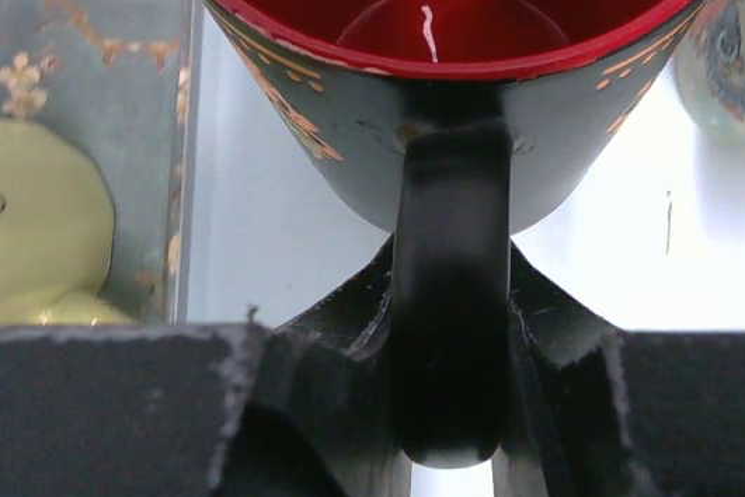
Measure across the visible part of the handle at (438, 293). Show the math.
Real size ~ 1.7 cm
Edges: (392, 293), (507, 295)
Size in the image = sqrt((507 - 392)**2 + (295 - 293)**2) = 115 px
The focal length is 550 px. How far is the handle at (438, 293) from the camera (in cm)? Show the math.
Depth = focal length * real size / size in the image = 550 * 1.7 / 115 = 8.1 cm
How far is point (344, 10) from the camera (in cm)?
16.0
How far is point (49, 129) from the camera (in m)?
0.200
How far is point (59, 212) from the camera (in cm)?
18.0
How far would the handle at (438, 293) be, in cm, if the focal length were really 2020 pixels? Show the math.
Depth = focal length * real size / size in the image = 2020 * 1.7 / 115 = 29.9 cm
